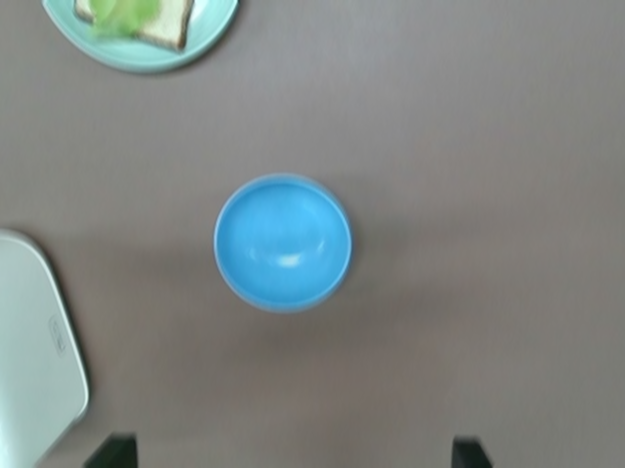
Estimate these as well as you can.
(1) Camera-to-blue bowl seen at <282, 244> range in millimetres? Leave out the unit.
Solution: 565
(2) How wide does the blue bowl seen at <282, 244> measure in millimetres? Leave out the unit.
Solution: 137
